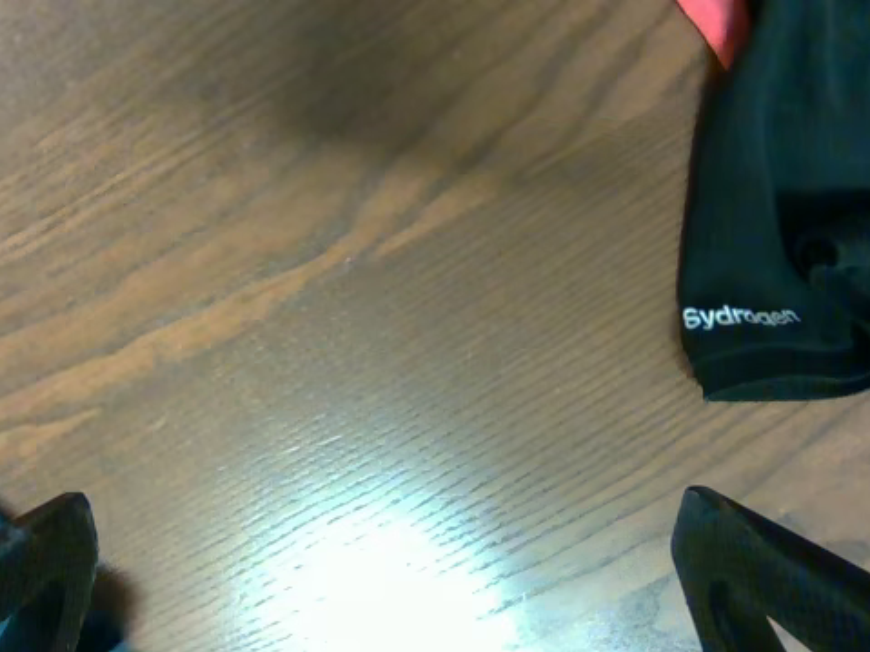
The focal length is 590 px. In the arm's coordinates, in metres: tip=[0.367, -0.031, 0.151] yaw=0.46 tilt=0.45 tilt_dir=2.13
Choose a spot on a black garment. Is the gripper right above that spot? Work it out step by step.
Black garment: pixel (827, 226)
Going straight down, the gripper lands at: (398, 410)
Offset right in the picture ≈ 0.167 m
Offset up in the picture ≈ 0.077 m
Picture right, in the arm's axes = (cos(yaw), sin(yaw)) = (cos(0.46), sin(0.46)) = (0.896, 0.444)
Picture up, in the arm's axes = (-sin(yaw), cos(yaw)) = (-0.444, 0.896)
Move = offset right × picture right + offset up × picture up = 0.167 × (0.896, 0.444) + 0.077 × (-0.444, 0.896) = (0.115, 0.143) m
Goal = tip + move = (0.367, -0.031) + (0.115, 0.143) = (0.482, 0.112) m
Length of the move = √(0.115² + 0.143²) = 0.184 m
Lined up (within 0.02 m)? 0.184 ≥ 0.02, so no
